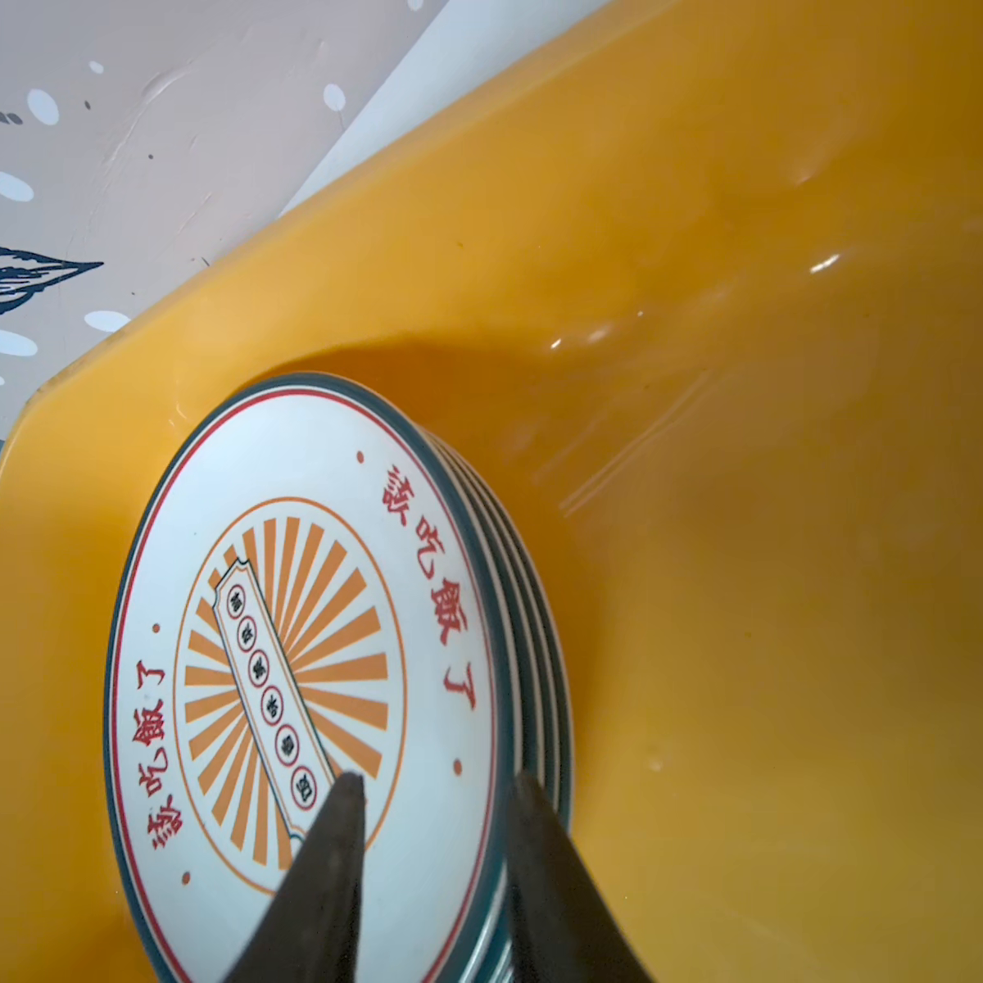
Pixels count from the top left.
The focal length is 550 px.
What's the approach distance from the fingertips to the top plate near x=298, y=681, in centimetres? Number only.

6.3

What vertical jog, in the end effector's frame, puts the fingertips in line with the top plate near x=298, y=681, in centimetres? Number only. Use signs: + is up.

-3.8

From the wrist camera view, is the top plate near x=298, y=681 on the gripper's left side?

yes

